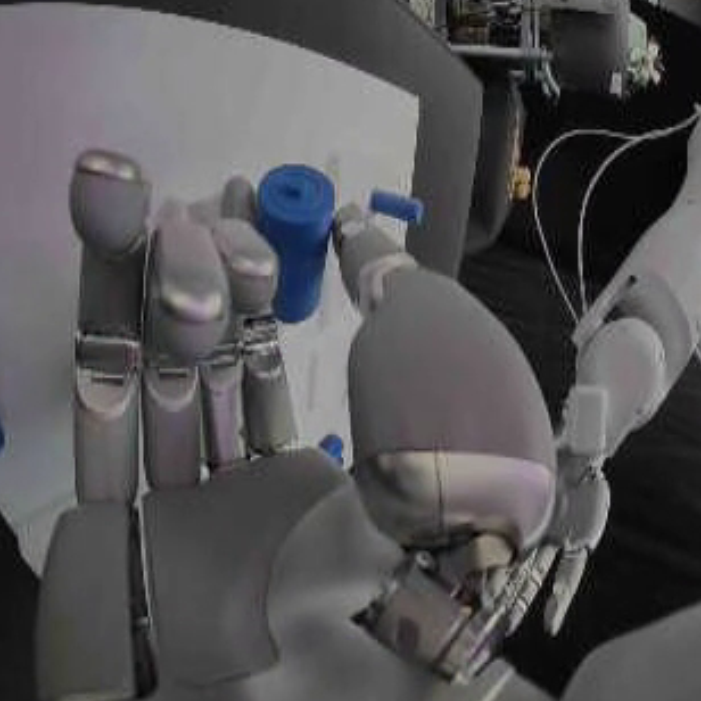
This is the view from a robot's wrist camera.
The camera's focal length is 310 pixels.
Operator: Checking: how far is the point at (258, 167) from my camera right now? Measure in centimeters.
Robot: 13.8
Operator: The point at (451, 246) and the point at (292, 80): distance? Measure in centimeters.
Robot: 48.9
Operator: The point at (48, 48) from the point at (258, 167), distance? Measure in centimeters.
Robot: 10.7
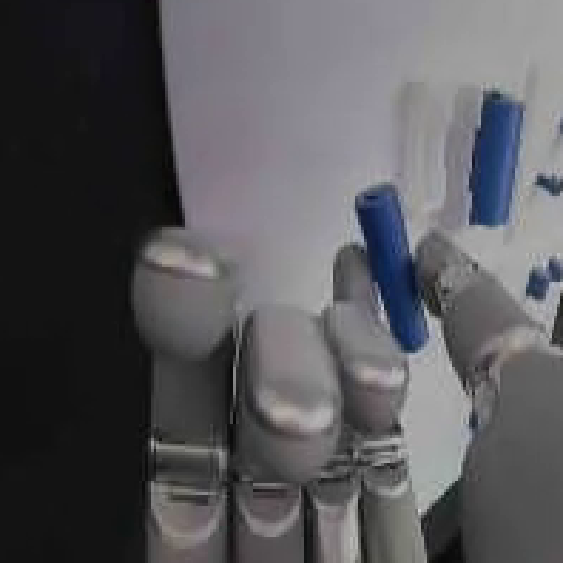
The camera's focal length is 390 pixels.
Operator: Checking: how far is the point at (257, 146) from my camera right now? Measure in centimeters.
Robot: 15.4
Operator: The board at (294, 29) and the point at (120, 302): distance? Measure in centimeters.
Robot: 10.6
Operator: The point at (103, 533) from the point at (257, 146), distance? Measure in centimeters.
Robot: 16.4
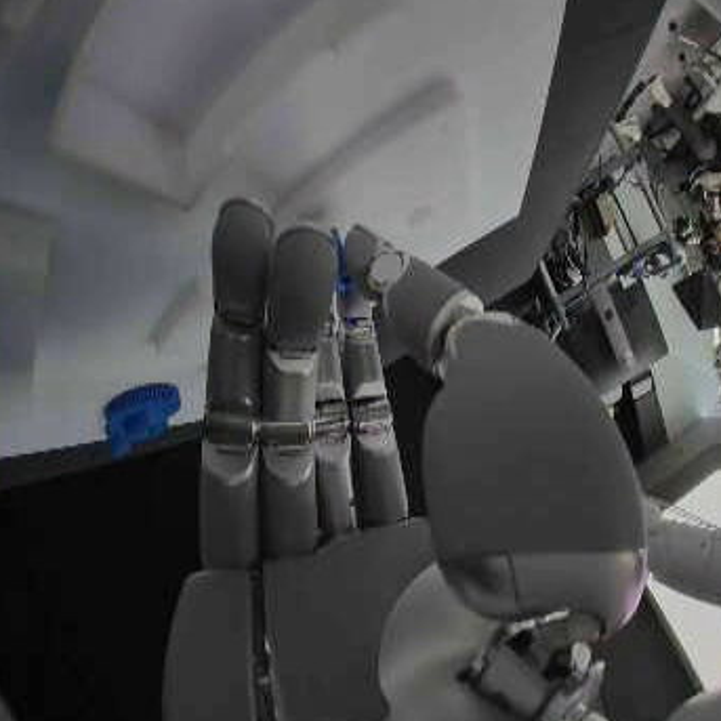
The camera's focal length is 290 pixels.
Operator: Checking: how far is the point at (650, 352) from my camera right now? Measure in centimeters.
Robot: 78.5
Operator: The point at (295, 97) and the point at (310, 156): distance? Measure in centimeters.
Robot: 2.2
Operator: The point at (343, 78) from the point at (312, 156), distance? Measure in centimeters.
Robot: 2.7
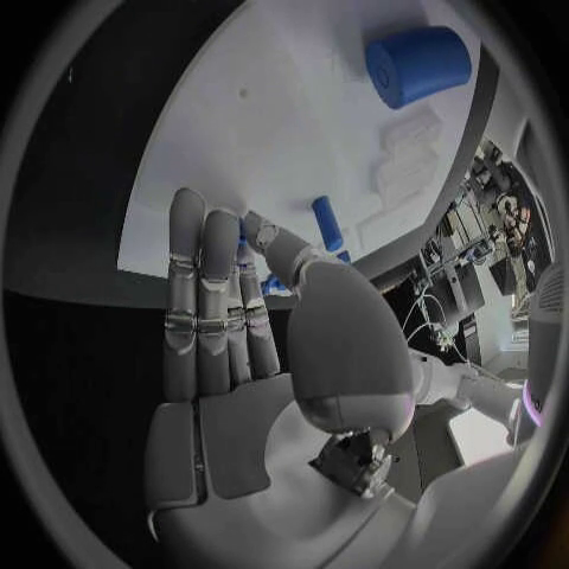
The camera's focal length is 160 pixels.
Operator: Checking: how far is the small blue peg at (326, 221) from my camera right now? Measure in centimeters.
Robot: 12.5
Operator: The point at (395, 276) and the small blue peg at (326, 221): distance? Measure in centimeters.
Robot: 149.5
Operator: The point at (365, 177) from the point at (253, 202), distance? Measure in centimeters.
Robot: 11.1
